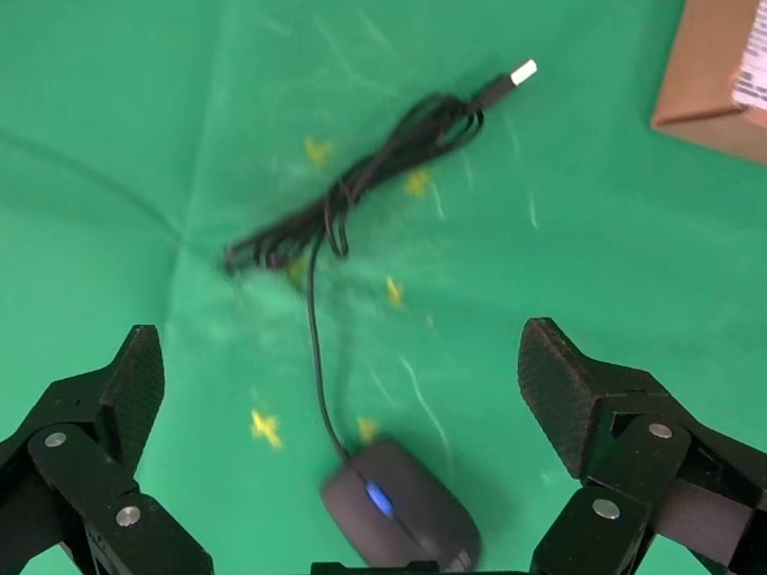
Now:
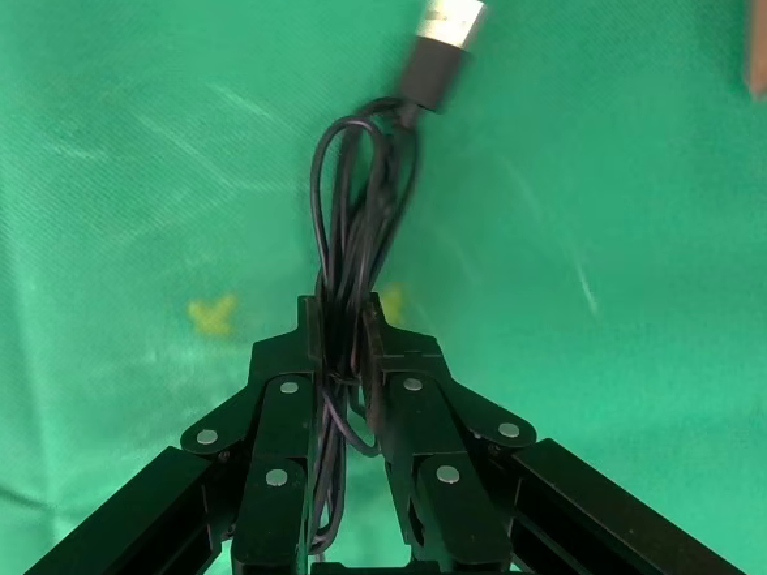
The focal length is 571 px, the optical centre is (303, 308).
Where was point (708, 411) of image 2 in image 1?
hidden
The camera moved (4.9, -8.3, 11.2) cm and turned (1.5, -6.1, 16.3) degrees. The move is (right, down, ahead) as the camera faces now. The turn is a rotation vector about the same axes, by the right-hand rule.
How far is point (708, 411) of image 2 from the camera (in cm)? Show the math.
Same point in image 1: hidden, so can't triangulate
Estimated depth ≈ 23.8 cm
